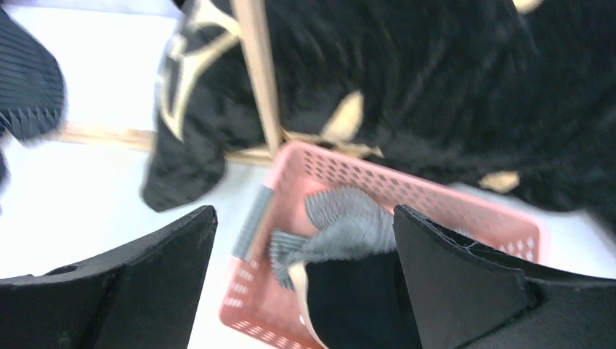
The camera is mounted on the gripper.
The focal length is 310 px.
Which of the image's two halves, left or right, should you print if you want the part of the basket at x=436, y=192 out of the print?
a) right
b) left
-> b
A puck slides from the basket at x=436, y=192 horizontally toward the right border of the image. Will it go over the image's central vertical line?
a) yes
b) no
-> b
